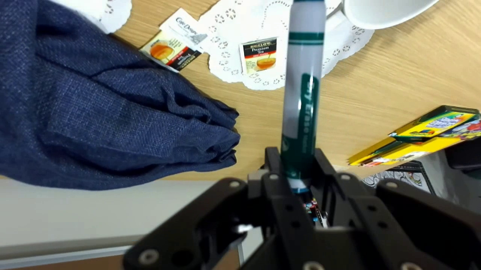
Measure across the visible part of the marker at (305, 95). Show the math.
True size: about 1.7 cm
Opposite edges: (284, 94), (319, 97)
Apparent size = sqrt((319 - 284)^2 + (97 - 94)^2) = 35 px
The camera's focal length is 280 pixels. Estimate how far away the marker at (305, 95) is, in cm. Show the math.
Depth = focal length * true size / apparent size = 280 * 1.7 / 35 = 13.6 cm
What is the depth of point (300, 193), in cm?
15.2
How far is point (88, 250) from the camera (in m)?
0.670
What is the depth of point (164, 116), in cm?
38.0
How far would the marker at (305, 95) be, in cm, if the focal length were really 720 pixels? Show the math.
Depth = focal length * true size / apparent size = 720 * 1.7 / 35 = 35.0 cm
